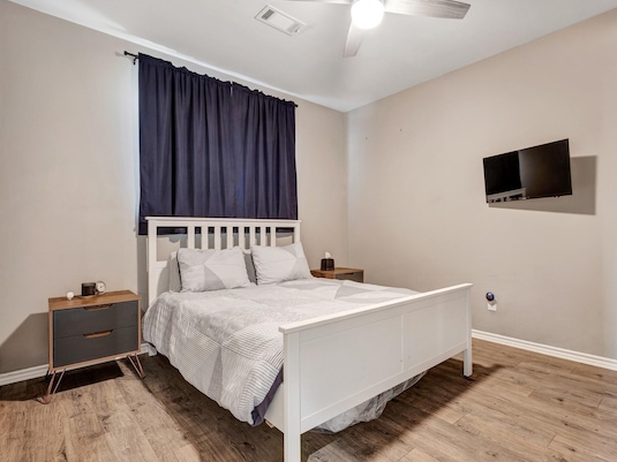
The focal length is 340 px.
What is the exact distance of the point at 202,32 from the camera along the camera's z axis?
9.55 feet

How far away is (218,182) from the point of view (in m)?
3.52

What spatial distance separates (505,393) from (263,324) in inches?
66.5

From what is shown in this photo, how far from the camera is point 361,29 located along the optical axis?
2234 mm

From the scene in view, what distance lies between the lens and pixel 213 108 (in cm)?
350

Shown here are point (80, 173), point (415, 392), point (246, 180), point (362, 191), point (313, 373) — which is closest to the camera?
point (313, 373)

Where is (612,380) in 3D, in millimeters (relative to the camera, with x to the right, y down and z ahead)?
(2182, 1072, 2330)

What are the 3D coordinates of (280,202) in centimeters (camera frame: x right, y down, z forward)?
(-31, -34, 403)

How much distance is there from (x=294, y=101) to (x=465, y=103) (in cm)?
201

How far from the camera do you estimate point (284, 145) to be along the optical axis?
4060mm

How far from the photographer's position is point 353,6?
6.82 ft

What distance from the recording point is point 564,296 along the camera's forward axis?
277 cm

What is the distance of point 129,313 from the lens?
2.58 meters

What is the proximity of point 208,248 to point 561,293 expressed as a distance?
3.24 meters

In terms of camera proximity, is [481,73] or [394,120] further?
[394,120]

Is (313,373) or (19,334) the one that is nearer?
(313,373)

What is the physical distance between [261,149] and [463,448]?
324 cm

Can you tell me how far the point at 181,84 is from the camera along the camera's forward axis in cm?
331

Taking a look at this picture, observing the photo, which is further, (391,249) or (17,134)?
(391,249)

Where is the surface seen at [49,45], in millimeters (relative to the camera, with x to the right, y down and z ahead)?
(-2011, -1448, 2754)

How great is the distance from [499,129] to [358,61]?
1.53 m

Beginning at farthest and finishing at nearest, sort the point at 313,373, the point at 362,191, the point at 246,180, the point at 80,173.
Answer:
the point at 362,191, the point at 246,180, the point at 80,173, the point at 313,373

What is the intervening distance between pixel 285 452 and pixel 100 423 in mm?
1236
